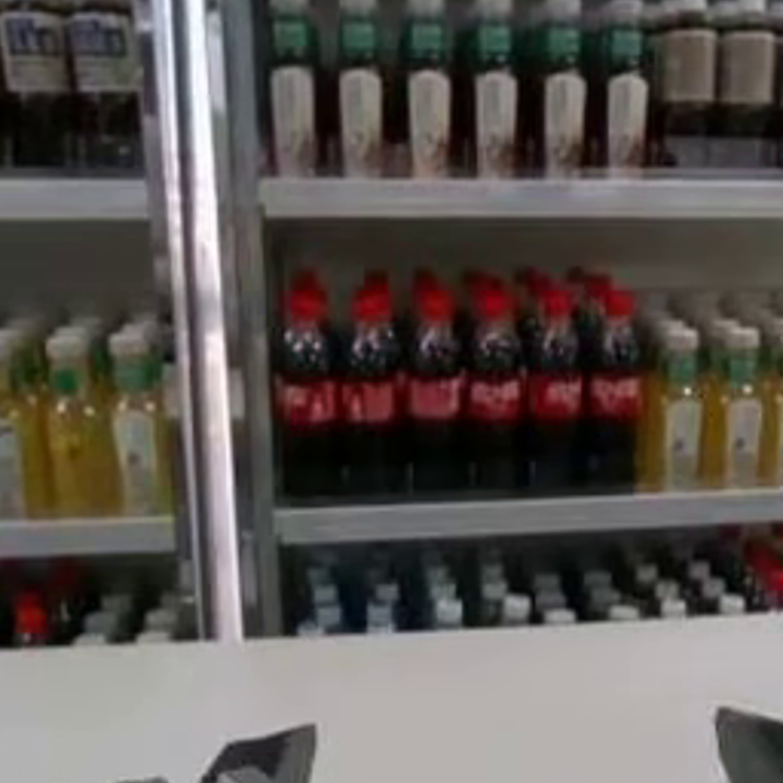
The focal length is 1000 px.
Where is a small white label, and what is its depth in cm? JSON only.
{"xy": [359, 87], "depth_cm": 108.4}
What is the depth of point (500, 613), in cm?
123.6
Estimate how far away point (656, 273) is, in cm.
149.5
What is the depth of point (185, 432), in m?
0.998
